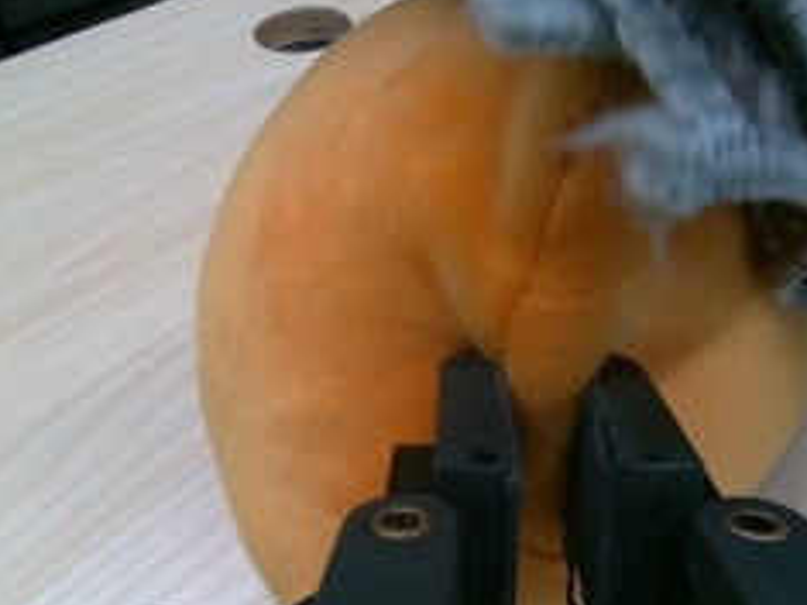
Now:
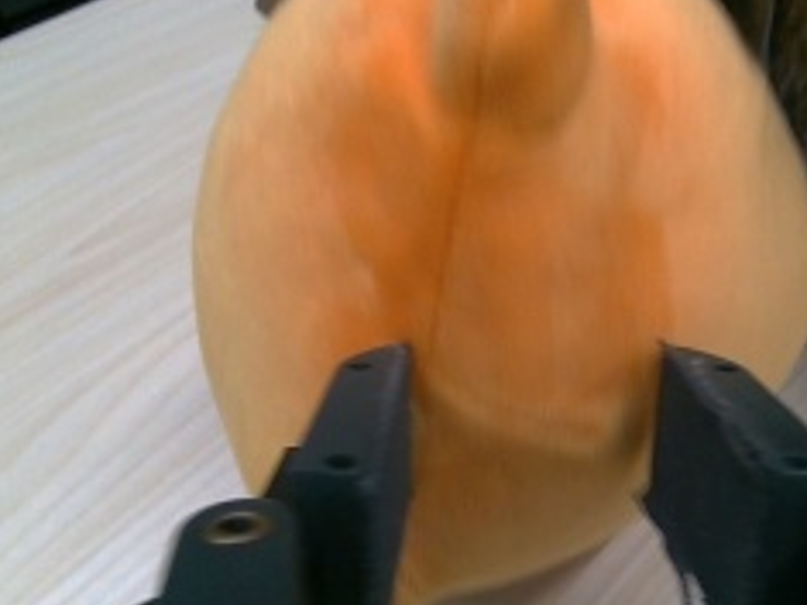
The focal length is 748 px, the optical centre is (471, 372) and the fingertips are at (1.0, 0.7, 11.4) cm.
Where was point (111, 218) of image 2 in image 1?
[103, 238]
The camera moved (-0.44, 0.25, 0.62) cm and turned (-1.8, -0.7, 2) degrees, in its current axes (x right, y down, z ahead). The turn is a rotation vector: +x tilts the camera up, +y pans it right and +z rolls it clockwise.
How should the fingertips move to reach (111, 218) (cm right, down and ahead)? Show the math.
In image 1: (103, 238)
Lens distortion: small
With the camera's turn undone = (103, 238) rotated by (1.8, 0.7, -2) degrees = (107, 227)
Disparity in y = 227 - 218 = 9 px, too small to triangulate
Depth: about 26.9 cm
Right of the camera = (x - centre x) * depth / focal length = (111 - 471) * 26.9 / 748 = -12.9 cm
Down from the camera = (y - centre y) * depth / focal length = (218 - 372) * 26.9 / 748 = -5.5 cm
From the fingertips = (right, down, depth) - fingertips = (-12.9, -5.5, 26.9) - (1.0, 0.7, 11.4) = (-13.9, -6.2, 15.5) cm
Would the fingertips close on that exact spot? no
